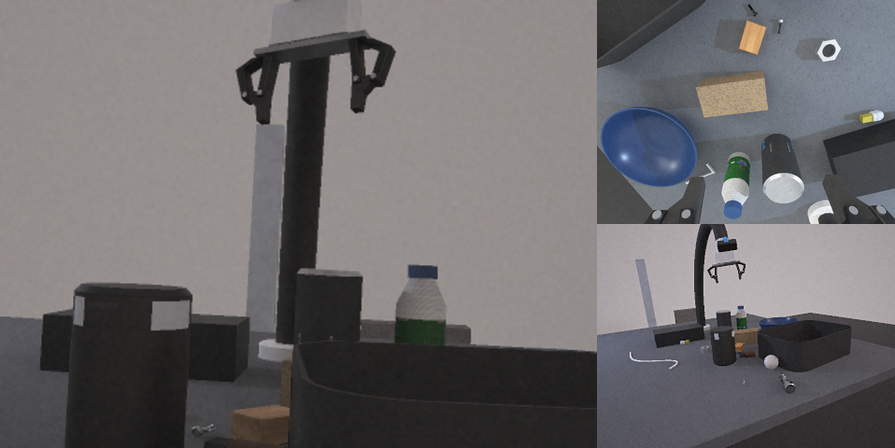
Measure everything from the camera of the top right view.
Q: How far is the bottle at column 736, row 184 in front of your fingers, counting only the gripper's forward direction? Give it in cm.
A: 12.3 cm
Q: How far is the can at column 780, row 170 in front of your fingers, counting only the gripper's forward direction? Give it in cm.
A: 11.0 cm
Q: How far is the plug at column 872, row 116 in front of your fingers, counting only the gripper's forward direction? Give it in cm.
A: 19.9 cm
Q: How far is the bolt at column 780, row 25 in front of your fingers, counting only the gripper's forward direction? Give it in cm.
A: 25.4 cm
